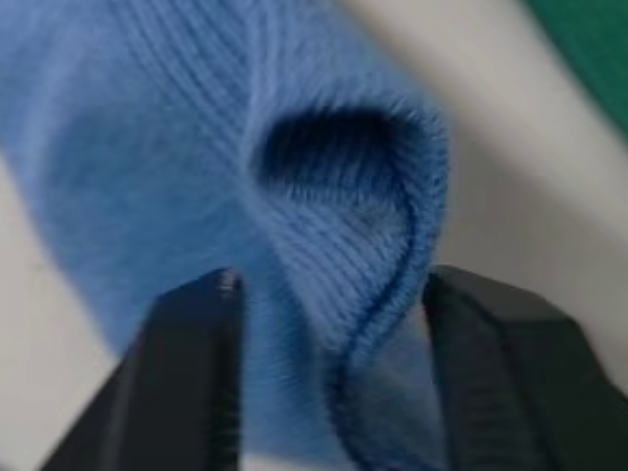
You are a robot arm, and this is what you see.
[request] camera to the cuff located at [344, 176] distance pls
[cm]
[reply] 11.5 cm
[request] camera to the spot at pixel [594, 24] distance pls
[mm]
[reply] 132 mm
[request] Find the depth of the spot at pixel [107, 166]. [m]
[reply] 0.148 m
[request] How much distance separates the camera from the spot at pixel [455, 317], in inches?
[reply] 3.5 in
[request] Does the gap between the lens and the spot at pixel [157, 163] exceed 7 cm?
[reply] Yes
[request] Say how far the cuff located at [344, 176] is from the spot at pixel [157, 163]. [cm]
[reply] 4.3 cm
